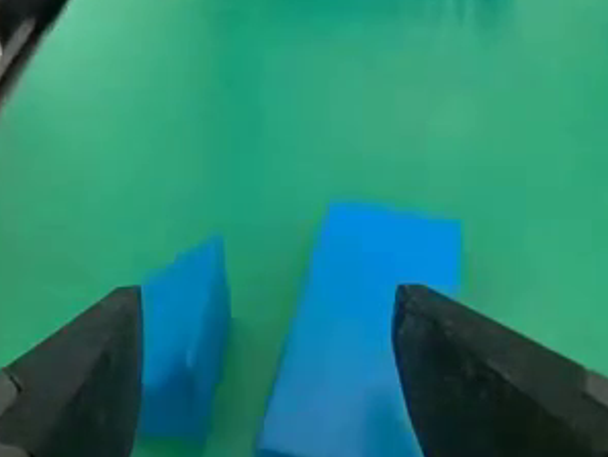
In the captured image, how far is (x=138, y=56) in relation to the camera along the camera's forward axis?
21.5 cm

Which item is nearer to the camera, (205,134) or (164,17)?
(205,134)

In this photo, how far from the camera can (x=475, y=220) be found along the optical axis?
0.169 metres

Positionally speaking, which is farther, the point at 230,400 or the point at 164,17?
the point at 164,17

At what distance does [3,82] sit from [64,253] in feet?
0.290

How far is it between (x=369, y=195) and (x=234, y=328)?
0.051 metres

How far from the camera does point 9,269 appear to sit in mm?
159

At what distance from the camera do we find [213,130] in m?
0.191

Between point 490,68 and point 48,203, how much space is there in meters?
0.136

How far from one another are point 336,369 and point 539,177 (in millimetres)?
84

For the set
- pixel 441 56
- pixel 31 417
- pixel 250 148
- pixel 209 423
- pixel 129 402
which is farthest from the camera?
pixel 441 56

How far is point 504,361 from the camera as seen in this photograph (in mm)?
81

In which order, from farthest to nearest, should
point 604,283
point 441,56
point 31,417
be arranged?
point 441,56 > point 604,283 > point 31,417

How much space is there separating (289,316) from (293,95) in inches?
3.07

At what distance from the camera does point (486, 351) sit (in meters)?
0.084

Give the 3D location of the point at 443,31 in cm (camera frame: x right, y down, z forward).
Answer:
(4.4, -6.4, 22.0)

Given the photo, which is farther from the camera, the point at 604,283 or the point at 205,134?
the point at 205,134

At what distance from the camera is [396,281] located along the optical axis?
0.138 m

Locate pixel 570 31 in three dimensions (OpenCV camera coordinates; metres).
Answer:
(0.082, -0.062, 0.218)

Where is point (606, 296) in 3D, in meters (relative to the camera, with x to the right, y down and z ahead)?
(0.065, 0.014, 0.155)

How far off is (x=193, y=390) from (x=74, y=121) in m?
0.109

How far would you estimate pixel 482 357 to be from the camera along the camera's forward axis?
0.271ft

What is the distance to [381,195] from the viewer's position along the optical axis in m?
0.174
